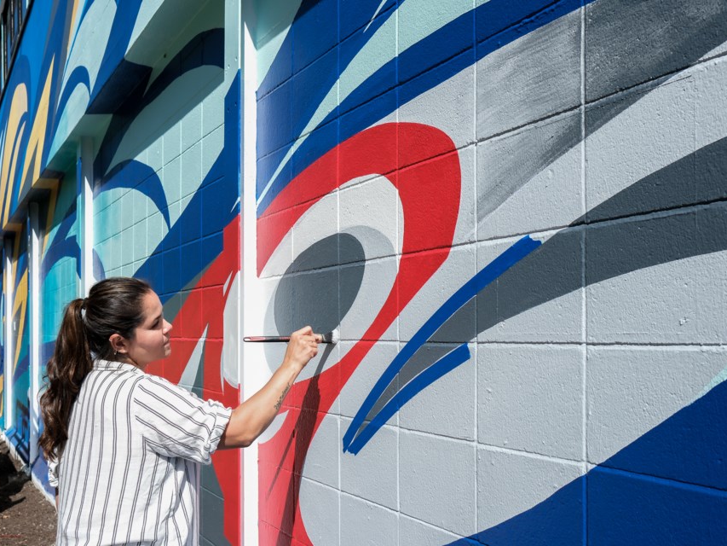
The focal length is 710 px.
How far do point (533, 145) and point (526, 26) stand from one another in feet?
1.14

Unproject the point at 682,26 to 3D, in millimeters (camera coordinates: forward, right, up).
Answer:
(1592, 712, 551)

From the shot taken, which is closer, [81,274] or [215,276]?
[215,276]

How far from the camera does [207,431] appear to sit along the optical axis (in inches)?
92.8

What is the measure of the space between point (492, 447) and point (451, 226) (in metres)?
0.68

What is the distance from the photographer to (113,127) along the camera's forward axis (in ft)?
20.6

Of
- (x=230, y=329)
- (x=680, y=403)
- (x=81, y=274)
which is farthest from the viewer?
(x=81, y=274)

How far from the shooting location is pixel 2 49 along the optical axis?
45.0 ft

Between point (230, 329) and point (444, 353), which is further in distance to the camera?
point (230, 329)

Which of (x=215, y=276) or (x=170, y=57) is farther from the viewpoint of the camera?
(x=170, y=57)

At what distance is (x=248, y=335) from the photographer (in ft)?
11.3

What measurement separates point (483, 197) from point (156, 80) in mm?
3798

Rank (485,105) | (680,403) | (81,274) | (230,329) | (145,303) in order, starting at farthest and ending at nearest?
(81,274)
(230,329)
(145,303)
(485,105)
(680,403)

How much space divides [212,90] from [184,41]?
0.76 meters

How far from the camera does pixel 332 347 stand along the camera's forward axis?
2.85 metres

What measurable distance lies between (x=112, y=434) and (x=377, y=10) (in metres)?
1.79

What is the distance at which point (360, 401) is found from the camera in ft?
8.70

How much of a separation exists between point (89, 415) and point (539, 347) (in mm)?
1538

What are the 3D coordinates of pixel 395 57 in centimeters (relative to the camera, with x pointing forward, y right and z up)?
(255, 12, 77)

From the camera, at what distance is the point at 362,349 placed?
8.71 ft

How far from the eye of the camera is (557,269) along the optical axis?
6.13 feet

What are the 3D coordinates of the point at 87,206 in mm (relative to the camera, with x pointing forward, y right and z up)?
(6891, -2695, 653)

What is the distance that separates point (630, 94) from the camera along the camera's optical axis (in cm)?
170
